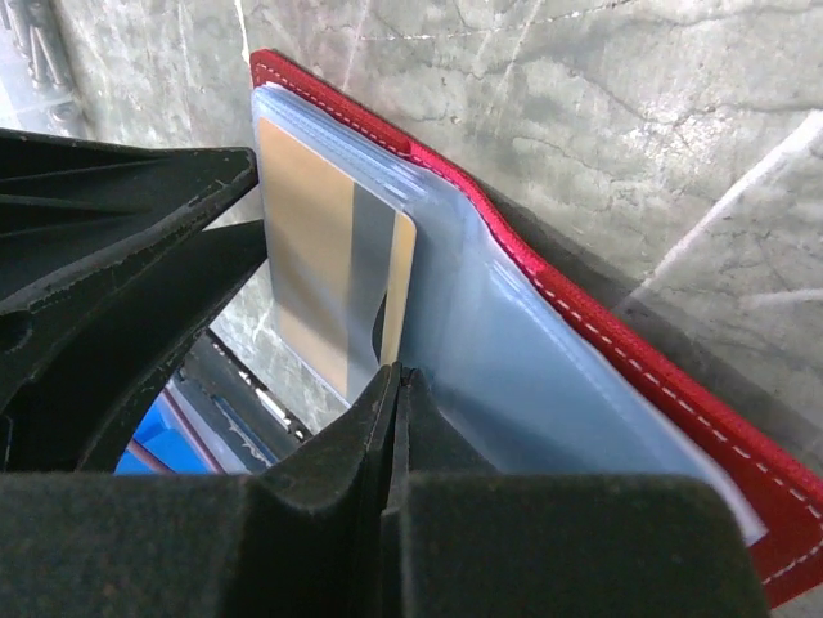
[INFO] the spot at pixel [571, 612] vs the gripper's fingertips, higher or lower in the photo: lower
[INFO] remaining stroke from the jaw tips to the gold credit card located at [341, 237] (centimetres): 2.0
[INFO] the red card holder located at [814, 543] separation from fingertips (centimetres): 9.4
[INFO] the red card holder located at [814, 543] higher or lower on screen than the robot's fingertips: lower
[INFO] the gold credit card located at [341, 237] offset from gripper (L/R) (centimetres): 1.4 to the left
